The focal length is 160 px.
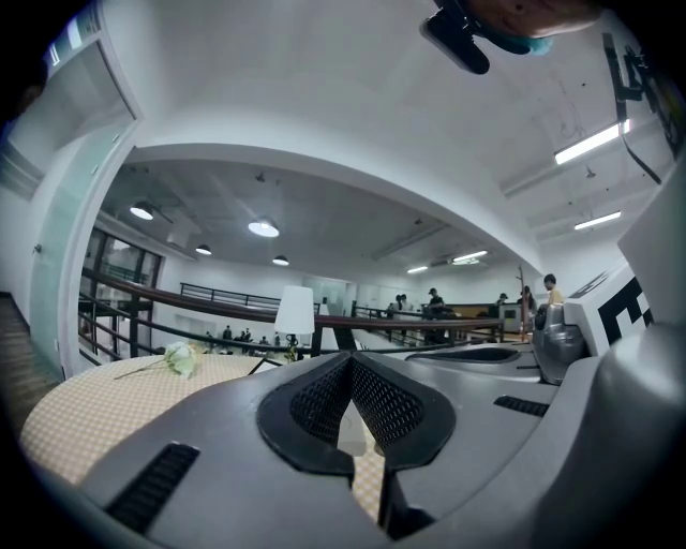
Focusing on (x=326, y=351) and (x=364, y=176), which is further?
(x=364, y=176)

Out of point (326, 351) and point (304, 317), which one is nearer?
point (304, 317)

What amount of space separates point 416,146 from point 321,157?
4.245 ft

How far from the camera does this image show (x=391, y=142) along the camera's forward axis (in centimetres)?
143.2

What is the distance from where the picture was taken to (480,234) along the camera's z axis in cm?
177.1

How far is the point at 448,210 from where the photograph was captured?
1477 millimetres

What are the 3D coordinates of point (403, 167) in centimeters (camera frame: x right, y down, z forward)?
(54.6, -101.8, 138.0)

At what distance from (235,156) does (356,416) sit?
1.712 meters

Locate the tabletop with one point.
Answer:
(64, 430)

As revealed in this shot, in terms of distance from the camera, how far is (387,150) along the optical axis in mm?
1369

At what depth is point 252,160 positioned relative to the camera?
1049 mm

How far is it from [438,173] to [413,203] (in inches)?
26.00

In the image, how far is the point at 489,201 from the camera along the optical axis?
2.002m

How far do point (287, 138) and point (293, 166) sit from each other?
23.7 cm

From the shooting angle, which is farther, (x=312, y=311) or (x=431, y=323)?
(x=431, y=323)

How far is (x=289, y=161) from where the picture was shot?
1.091 m

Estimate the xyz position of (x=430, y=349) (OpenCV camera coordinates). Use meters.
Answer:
(0.752, 0.697, 1.304)

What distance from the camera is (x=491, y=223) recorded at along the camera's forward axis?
183.6 cm
